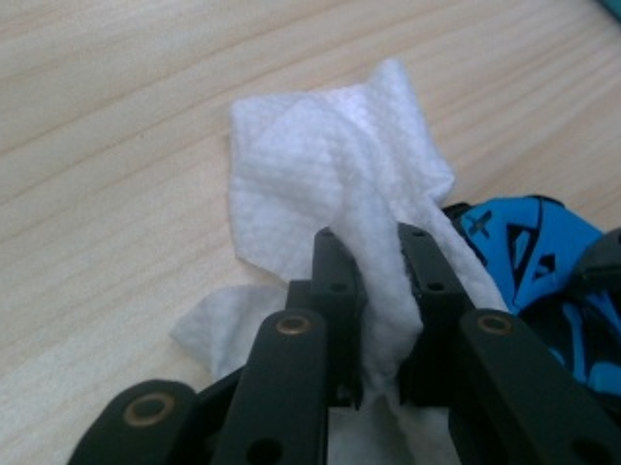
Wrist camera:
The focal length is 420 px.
(1) Not the pixel distance, the real one: how far is pixel [468, 384] from pixel [614, 41]? A rough figure will do.
Solution: approx. 18 centimetres
(2) What distance is pixel [231, 359] from the camera at? A rough figure will do.
Solution: approx. 9 centimetres
(3) distance camera pixel [70, 109]
A rough figure will do.
Solution: approx. 11 centimetres
(4) Where along the depth axis is pixel [8, 148], counting from the camera? A rough figure will do.
Solution: approx. 11 centimetres
(5) What is the distance between the camera and pixel [468, 384]? A rough figure will do.
Solution: approx. 7 centimetres
(6) Depth of pixel [412, 157] minus depth of pixel [338, 260]? A rough figure will do.
Solution: approx. 2 centimetres
(7) How far off is pixel [614, 41] from whoever took this picture? A rough figure will do.
Solution: approx. 17 centimetres
(8) Roughly how far is pixel [231, 359] from pixel [70, 109] in the actual scene? A rough figure will do.
Solution: approx. 8 centimetres
